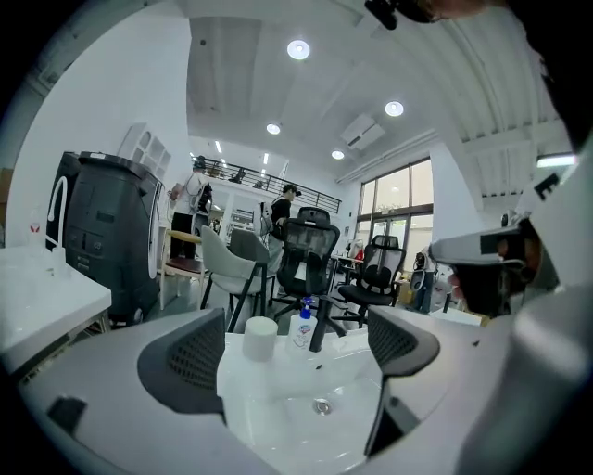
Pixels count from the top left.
- the cup at (259, 337) depth estimate: 0.28 m
- measured depth of pixel (370, 175): 5.42 m
- pixel (397, 196) behind pixel (246, 316) (depth): 2.97 m
- camera depth of pixel (400, 202): 4.06 m
- pixel (408, 198) depth: 3.81 m
- Euclidean the cup at (259, 337)–pixel (408, 198): 5.34 m
